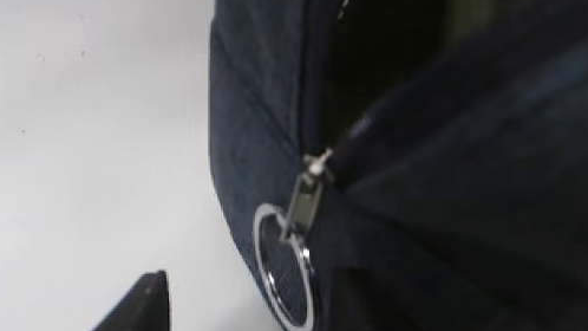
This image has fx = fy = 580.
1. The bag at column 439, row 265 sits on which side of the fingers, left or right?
Right.
